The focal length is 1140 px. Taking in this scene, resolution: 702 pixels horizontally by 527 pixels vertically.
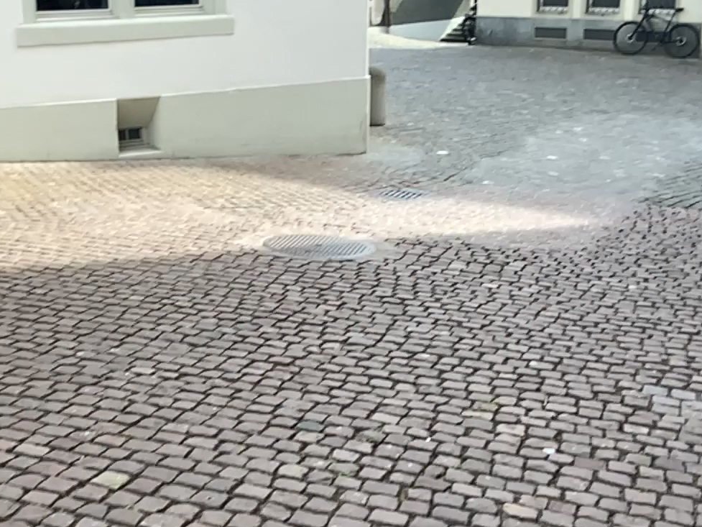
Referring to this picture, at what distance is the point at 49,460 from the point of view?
3.65 m

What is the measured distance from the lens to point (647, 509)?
144 inches

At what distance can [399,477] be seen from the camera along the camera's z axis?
12.3 ft

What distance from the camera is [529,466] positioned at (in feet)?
12.9

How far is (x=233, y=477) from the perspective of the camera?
11.9 feet
